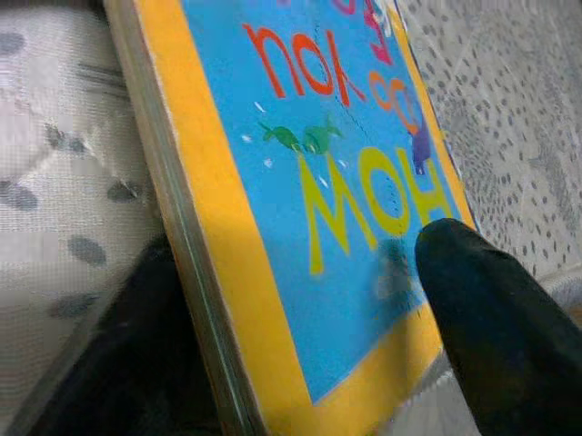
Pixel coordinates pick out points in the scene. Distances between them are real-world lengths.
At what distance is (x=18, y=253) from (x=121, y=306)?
0.026 meters

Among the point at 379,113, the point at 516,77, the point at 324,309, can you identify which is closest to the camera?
the point at 324,309

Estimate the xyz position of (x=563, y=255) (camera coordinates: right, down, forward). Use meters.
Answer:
(0.165, 0.023, 0.225)

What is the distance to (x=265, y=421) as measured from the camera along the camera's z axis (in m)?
0.065

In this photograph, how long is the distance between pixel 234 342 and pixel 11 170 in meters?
0.057

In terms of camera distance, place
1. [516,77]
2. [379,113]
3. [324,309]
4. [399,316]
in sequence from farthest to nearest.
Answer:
[516,77] > [379,113] > [399,316] > [324,309]

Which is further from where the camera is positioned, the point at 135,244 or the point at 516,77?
the point at 516,77

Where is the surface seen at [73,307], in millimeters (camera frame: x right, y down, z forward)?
(-44, 18, 73)

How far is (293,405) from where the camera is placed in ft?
0.228

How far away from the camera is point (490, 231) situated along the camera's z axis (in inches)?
7.16

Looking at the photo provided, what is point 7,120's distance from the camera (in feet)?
0.247

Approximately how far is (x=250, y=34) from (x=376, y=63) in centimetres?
7.0

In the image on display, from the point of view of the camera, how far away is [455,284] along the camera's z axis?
77 millimetres

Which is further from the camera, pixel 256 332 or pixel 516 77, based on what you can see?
pixel 516 77

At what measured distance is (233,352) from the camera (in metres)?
0.065

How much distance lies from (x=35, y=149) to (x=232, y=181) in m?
0.042

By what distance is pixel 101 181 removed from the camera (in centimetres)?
8.1

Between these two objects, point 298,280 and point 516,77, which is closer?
point 298,280

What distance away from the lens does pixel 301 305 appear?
3.06 inches

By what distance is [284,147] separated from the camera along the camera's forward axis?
9.0cm

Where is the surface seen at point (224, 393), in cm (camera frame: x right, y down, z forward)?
(-1.3, 3.2, 6.6)

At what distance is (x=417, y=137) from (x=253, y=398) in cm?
12.6
